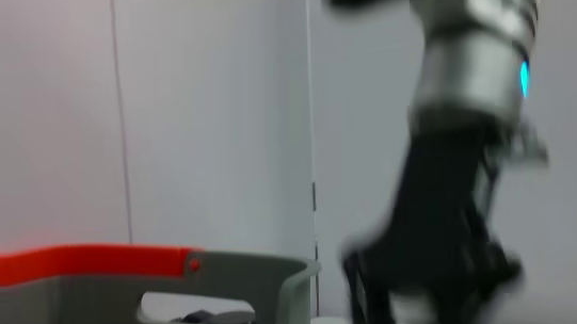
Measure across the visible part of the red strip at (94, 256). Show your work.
Physical size ≈ 2.4 cm
Opposite edges: (94, 245), (95, 273)
Apparent size = sqrt((95 - 94)^2 + (273 - 245)^2) = 28 px
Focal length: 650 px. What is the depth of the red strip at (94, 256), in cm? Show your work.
Distance = focal length * physical size / apparent size = 650 * 2.4 / 28 = 55.7 cm
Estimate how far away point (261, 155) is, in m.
0.854
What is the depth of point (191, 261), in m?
0.509
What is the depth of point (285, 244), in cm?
90.5
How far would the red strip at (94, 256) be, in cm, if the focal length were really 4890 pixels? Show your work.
Distance = focal length * physical size / apparent size = 4890 * 2.4 / 28 = 419.1 cm
